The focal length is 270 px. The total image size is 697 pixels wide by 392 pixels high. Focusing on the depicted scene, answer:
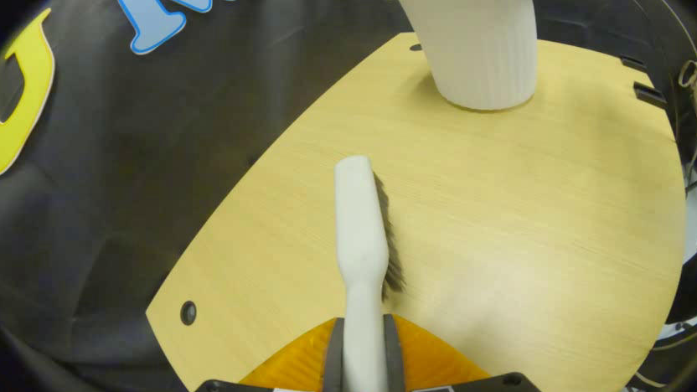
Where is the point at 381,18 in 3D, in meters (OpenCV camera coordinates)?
(0.082, -0.546, 0.572)

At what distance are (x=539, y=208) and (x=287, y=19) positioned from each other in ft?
1.843

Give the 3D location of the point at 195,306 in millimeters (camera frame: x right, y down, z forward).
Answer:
(-249, 199, 346)

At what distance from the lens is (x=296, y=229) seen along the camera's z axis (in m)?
0.362

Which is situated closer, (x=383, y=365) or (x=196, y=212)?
(x=383, y=365)

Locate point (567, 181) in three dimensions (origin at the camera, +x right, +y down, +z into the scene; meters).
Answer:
(0.262, -0.022, 0.242)

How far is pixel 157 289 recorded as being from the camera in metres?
0.401

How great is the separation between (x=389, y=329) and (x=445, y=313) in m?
0.143

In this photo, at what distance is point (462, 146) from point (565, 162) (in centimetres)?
14.8

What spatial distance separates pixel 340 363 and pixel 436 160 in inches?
12.21

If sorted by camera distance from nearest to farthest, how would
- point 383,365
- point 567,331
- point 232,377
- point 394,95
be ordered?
point 383,365, point 567,331, point 232,377, point 394,95

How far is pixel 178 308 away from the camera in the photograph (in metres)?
0.358

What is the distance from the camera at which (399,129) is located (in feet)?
1.329

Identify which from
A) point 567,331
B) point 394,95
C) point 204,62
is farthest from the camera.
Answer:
point 394,95

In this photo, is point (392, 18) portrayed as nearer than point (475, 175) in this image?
No

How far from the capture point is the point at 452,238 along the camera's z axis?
0.897 ft

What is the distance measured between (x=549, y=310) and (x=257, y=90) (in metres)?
0.569

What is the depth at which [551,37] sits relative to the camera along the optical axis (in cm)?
45.7

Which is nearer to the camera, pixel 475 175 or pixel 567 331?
pixel 567 331

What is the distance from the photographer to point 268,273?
0.334 meters

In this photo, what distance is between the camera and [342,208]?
0.709 feet

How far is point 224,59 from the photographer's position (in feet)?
1.214

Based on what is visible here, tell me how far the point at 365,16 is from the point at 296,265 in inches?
25.79
